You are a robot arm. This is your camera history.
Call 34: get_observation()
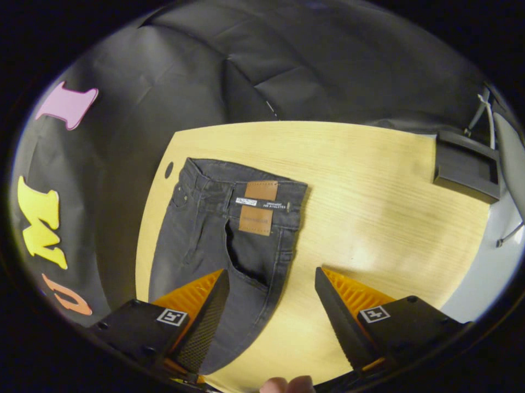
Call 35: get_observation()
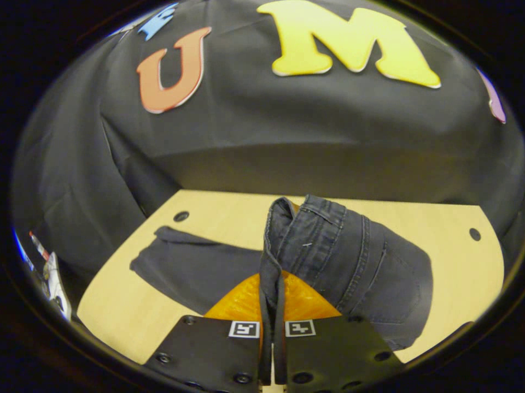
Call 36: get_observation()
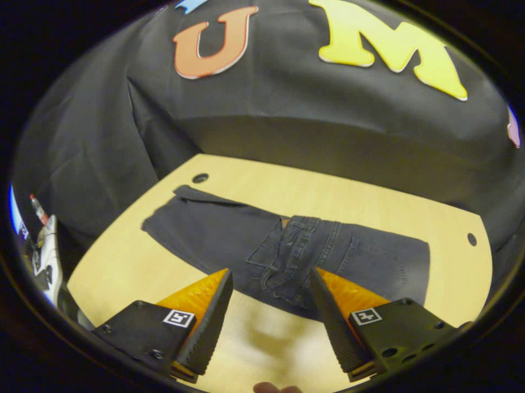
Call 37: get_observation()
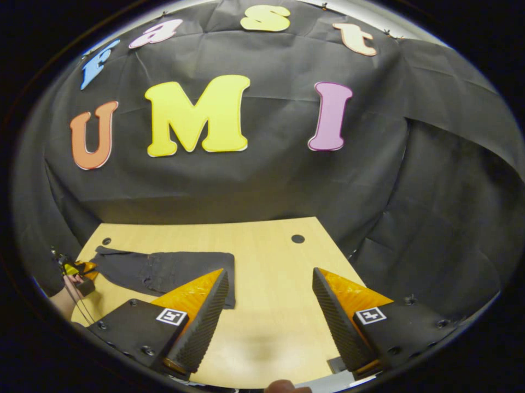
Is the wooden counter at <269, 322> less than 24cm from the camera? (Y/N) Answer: N
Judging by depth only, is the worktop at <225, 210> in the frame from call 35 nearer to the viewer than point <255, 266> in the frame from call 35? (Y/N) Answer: N
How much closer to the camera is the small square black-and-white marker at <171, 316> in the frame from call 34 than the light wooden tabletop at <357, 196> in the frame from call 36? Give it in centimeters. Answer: 33.9cm
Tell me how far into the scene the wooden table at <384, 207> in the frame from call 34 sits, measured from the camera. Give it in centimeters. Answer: 13.7cm
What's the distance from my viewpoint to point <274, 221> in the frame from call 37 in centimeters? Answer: 77.0cm
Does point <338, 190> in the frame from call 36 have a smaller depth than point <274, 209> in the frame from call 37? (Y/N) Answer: Y
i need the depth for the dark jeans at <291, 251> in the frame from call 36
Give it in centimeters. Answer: 27.0cm
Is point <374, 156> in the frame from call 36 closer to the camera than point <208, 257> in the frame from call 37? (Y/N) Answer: Y
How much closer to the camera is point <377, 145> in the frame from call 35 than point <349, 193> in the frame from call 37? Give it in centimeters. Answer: 44.1cm
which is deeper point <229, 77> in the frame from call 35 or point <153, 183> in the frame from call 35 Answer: point <153, 183> in the frame from call 35
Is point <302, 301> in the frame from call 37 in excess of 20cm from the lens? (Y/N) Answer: Y
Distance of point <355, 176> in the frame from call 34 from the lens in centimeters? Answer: 16.2cm
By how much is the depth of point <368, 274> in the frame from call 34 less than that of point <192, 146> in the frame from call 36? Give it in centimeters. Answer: 48.6cm
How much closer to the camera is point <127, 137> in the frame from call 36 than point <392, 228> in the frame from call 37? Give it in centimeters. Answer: 18.9cm
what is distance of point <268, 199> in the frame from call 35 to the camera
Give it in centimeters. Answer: 49.1cm
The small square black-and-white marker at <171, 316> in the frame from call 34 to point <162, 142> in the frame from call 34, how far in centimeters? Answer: 63.1cm
